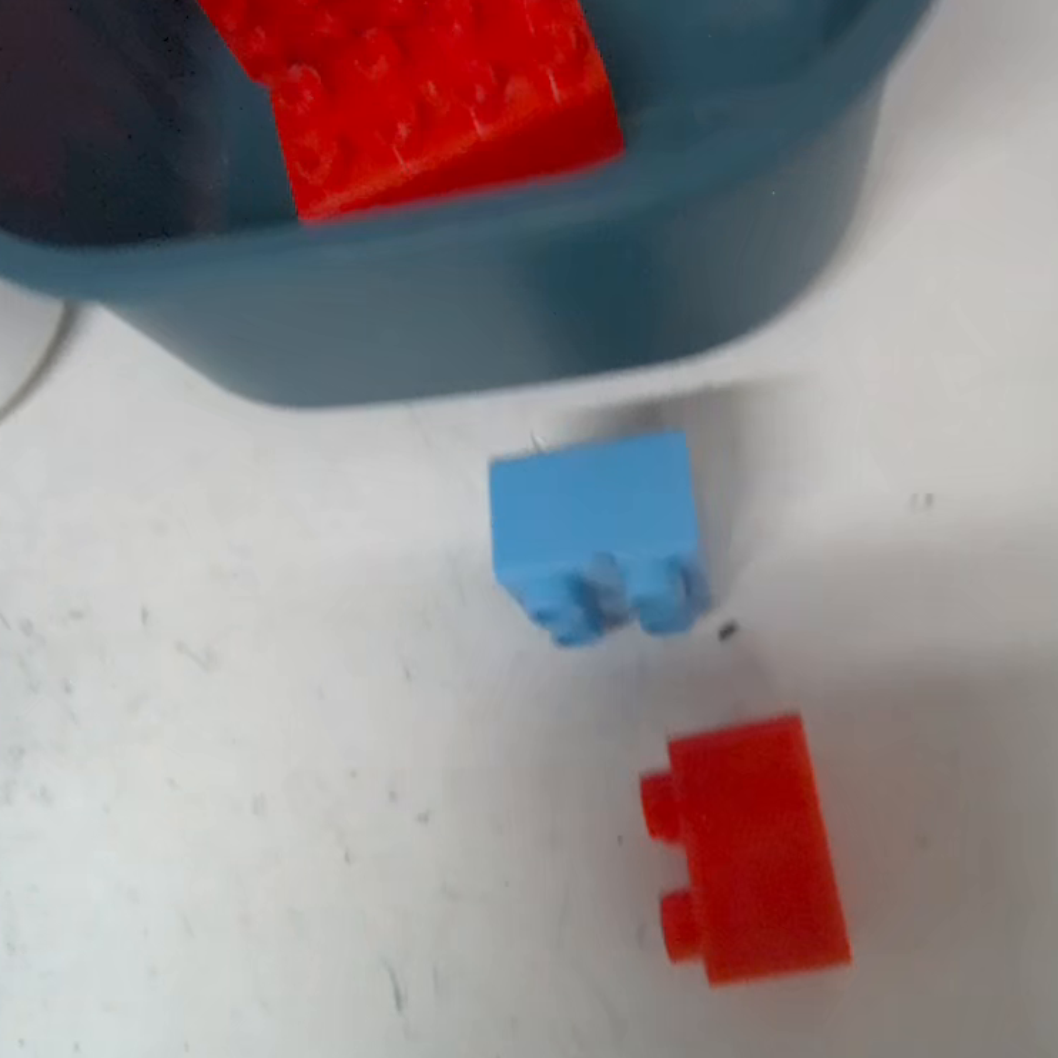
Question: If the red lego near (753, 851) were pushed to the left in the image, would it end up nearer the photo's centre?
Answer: yes

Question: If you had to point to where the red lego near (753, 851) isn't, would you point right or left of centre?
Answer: left

